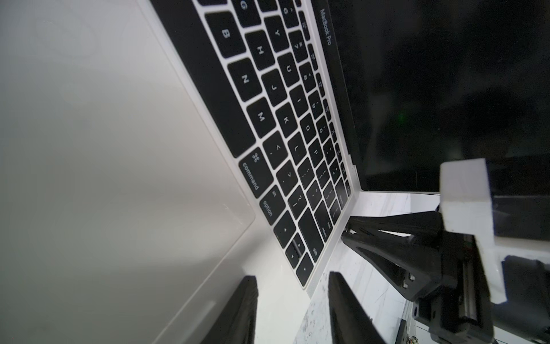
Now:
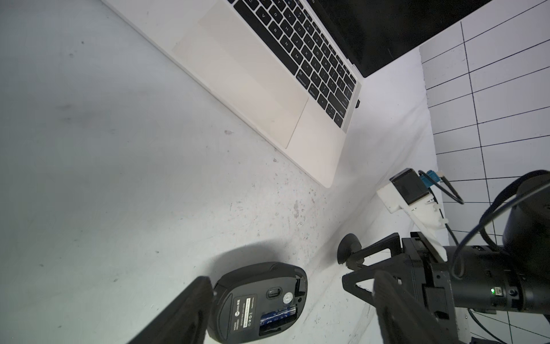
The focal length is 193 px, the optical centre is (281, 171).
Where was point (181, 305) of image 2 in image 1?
on the gripper
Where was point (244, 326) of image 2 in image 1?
out of view
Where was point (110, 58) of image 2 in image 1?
out of view
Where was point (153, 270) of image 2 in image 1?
out of view
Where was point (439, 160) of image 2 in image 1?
hidden
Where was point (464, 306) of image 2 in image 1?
moved
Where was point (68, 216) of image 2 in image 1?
out of view
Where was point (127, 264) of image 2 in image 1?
out of view
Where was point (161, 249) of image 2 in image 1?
out of view
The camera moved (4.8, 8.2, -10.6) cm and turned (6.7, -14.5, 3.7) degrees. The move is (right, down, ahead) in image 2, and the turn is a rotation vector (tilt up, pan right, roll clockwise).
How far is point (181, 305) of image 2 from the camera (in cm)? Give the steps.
Same point in image 1: it moves with the camera, so can't triangulate
Estimated depth ≈ 7.1 cm
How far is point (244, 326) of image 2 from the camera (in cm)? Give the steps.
Same point in image 1: out of view, so can't triangulate
Estimated depth ≈ 16.0 cm
